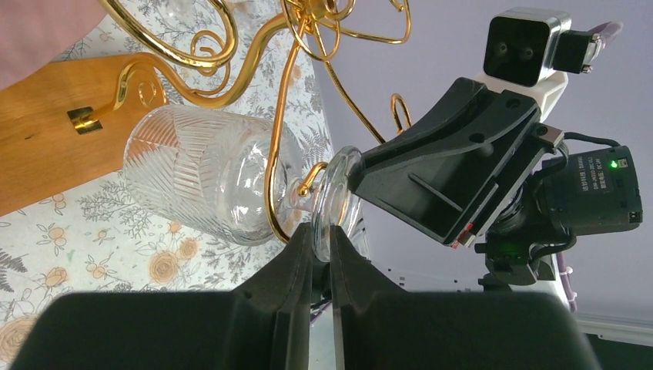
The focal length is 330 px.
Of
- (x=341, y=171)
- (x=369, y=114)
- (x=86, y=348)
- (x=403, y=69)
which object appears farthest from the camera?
(x=369, y=114)

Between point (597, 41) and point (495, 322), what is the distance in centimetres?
23.9

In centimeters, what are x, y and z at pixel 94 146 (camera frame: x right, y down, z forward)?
(-25.3, -4.5, 35.3)

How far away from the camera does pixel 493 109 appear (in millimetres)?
198

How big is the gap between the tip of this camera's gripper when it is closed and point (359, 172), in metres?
0.04

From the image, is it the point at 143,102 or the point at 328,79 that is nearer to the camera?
the point at 143,102

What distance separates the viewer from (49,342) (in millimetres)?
31

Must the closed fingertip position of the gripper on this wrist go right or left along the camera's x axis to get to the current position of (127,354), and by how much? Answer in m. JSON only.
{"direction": "left", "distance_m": 0.016}

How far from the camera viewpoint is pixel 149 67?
41.0 cm

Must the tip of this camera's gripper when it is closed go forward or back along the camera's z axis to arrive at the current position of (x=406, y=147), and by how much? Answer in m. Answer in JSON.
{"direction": "forward", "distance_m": 0.041}

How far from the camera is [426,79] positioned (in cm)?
73.9

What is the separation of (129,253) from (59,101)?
0.18m

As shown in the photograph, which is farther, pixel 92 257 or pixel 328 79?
pixel 328 79

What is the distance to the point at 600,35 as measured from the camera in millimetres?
194

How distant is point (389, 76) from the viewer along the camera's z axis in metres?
0.78

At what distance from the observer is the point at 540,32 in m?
0.20

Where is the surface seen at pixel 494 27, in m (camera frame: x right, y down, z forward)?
(0.111, -0.107, 0.219)

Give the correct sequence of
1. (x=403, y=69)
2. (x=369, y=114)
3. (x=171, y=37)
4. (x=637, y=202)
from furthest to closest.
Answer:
(x=369, y=114) > (x=403, y=69) > (x=171, y=37) > (x=637, y=202)

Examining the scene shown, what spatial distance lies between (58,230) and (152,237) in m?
0.10

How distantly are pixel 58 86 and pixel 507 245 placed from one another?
463 mm

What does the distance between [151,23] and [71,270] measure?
32.5 centimetres

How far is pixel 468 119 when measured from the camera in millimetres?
211

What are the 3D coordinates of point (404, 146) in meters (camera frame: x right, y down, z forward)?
(0.044, -0.024, 0.189)

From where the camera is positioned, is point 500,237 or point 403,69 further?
point 403,69

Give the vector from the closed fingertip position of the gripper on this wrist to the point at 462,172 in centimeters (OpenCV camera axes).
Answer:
(8.5, -2.9, 5.5)

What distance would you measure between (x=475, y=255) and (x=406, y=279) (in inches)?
8.06

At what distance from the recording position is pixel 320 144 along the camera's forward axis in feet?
2.56
